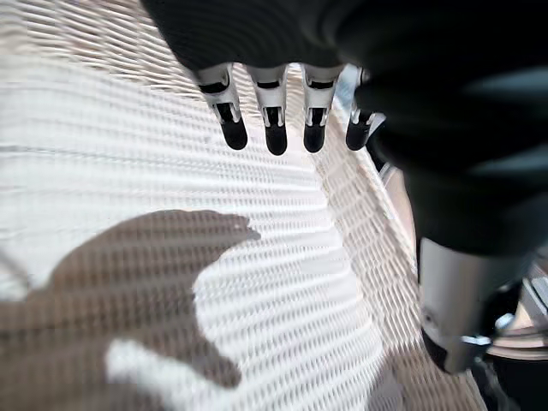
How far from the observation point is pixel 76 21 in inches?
7.35

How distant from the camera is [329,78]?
110mm

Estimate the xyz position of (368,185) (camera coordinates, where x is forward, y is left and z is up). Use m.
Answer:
(0.300, -0.099, 0.040)

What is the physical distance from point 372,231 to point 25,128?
0.30 meters

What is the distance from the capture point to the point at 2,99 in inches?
6.60

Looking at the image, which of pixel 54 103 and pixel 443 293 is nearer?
pixel 443 293

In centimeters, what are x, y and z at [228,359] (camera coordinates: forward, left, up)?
(19.4, 3.7, -10.0)

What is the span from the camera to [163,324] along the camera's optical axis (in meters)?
0.18

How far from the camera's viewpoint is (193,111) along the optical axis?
0.864 feet

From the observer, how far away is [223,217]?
0.24 meters

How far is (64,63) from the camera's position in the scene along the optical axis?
0.665ft

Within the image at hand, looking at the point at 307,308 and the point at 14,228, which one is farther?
the point at 307,308

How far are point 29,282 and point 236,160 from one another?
0.604 feet

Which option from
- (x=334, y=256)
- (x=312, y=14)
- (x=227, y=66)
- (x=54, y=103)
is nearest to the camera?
(x=312, y=14)

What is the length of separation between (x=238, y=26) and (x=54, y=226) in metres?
0.17

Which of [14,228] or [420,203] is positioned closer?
[420,203]

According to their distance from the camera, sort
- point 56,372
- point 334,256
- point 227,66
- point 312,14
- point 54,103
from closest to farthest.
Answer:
point 312,14 < point 227,66 < point 56,372 < point 54,103 < point 334,256

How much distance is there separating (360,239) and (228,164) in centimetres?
16.8

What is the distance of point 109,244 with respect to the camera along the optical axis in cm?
17.5

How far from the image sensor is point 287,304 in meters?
0.24

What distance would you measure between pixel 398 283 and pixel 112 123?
0.30 meters

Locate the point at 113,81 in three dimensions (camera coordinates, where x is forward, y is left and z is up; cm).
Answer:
(22.3, 13.8, 11.5)
